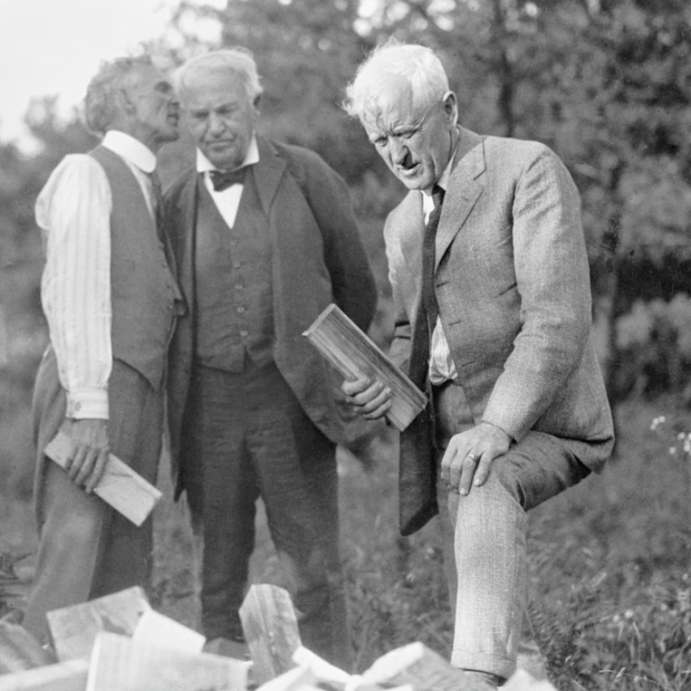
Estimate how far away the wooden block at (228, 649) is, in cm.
296.1
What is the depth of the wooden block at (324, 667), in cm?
264.8
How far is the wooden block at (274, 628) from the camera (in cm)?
279.7
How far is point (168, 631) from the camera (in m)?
2.69
